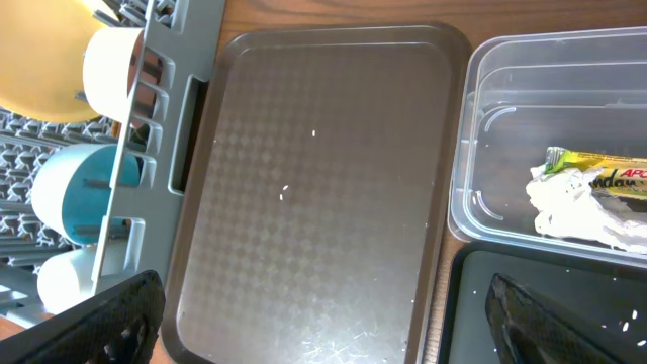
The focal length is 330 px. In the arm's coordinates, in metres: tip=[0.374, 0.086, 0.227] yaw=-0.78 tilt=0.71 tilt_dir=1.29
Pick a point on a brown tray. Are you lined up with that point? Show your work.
Brown tray: at (299, 284)
Spot straight below the gripper: (414, 260)
Error right in the image ~ -0.118 m
Error up in the image ~ -0.028 m
Image right, in the arm's axes = (cos(yaw), sin(yaw)) = (cos(-0.78), sin(-0.78)) = (0.711, -0.703)
Image up, in the arm's axes = (-sin(yaw), cos(yaw)) = (0.703, 0.711)
Move = error right * image right + error up * image up = -0.118 * (0.711, -0.703) + (-0.028) * (0.703, 0.711) = (-0.104, 0.063) m
Goal = tip + move = (0.374, 0.086) + (-0.104, 0.063) = (0.270, 0.149) m
Distance to move = sqrt((-0.104)**2 + 0.063**2) = 0.122 m
Lined up (within 0.02 m)? 0.122 >= 0.02, so no
